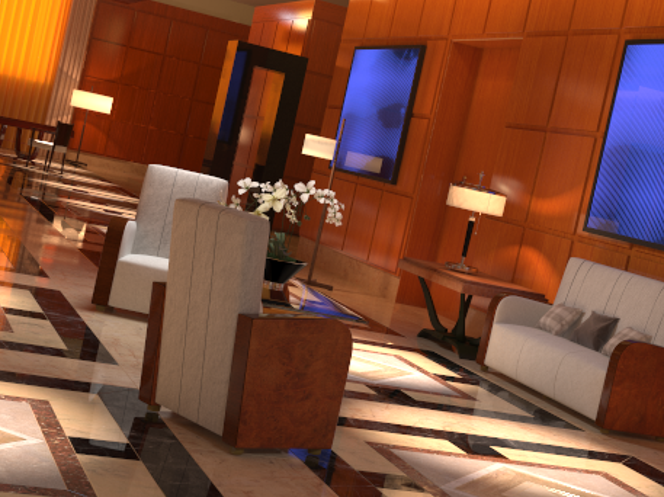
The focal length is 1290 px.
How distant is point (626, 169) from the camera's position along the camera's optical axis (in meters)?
9.06

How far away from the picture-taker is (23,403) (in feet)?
17.7

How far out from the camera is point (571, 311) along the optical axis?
8.77 m

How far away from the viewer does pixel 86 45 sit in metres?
27.4

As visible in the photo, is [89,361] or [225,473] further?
[89,361]

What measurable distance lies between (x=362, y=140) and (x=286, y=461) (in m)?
9.03

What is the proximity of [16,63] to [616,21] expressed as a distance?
19.5m

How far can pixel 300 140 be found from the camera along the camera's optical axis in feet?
63.2

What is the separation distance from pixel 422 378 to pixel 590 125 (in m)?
2.69

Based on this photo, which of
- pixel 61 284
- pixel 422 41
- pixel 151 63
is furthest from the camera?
pixel 151 63

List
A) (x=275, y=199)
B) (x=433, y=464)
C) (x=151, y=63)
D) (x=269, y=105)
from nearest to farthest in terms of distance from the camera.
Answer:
(x=433, y=464) < (x=275, y=199) < (x=269, y=105) < (x=151, y=63)

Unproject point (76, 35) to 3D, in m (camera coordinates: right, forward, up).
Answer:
(-5.34, 27.28, 4.47)

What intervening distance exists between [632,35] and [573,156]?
3.47ft

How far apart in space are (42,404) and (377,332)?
4954mm

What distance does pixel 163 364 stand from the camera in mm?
5604

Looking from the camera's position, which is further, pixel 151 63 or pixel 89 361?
pixel 151 63

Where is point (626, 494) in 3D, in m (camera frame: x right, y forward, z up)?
(1.40, 6.05, -1.17)

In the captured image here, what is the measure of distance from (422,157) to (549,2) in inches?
97.9

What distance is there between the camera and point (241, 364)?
5.16 meters

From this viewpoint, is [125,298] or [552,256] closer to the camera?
[125,298]

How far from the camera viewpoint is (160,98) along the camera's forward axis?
28.2m

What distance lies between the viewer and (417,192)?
12663mm

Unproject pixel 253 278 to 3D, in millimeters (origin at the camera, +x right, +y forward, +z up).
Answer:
(-312, 5188, -118)
